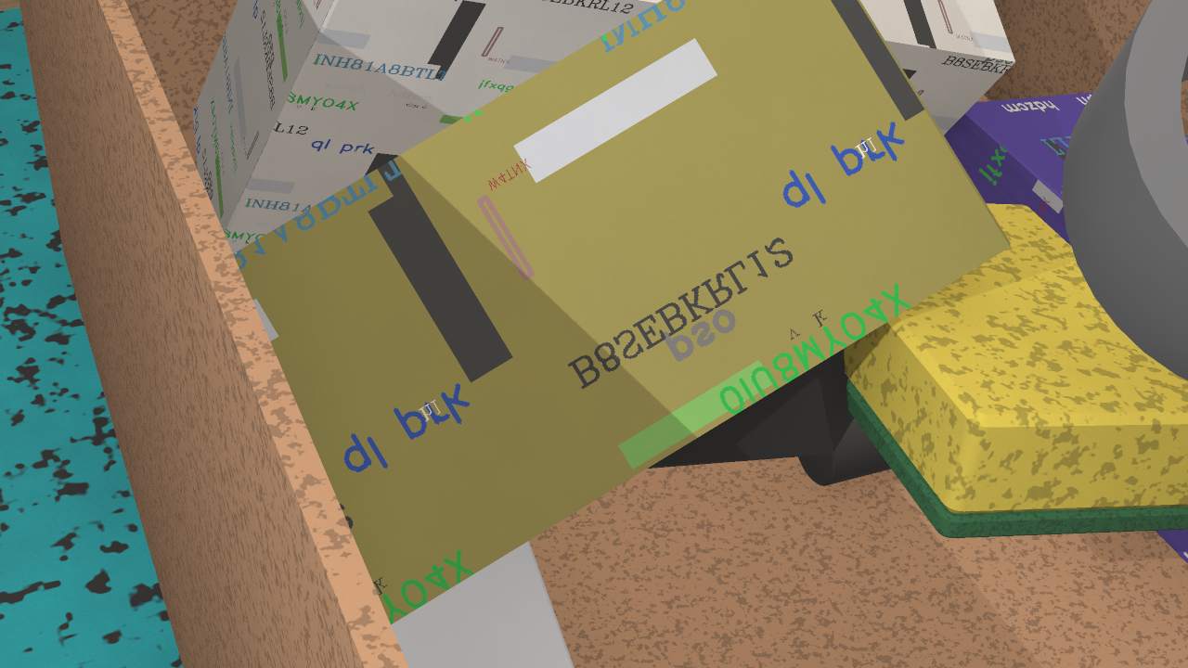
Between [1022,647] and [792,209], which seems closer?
[792,209]

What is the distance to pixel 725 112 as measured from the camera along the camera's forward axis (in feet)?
1.333

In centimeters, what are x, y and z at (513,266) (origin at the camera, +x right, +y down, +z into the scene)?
(-1.8, -1.5, 40.3)

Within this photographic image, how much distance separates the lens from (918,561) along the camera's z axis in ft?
1.738

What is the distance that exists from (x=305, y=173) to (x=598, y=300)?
135 mm

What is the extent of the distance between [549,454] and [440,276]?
0.048 metres

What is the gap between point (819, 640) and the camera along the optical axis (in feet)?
1.647

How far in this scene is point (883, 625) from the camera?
19.98 inches

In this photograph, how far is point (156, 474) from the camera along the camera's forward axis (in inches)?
17.25

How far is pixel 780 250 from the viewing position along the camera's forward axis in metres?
0.405

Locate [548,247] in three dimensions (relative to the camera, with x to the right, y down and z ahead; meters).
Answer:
(-0.010, -0.020, 0.403)

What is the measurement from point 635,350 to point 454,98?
11.6 centimetres

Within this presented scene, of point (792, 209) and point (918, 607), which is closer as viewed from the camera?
point (792, 209)

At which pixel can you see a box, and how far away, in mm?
(605, 272), 403 mm

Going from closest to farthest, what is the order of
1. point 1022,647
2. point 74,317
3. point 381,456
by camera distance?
point 381,456 → point 1022,647 → point 74,317

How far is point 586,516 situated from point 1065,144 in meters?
0.190

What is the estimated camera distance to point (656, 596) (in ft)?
1.687

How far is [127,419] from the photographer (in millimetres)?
500
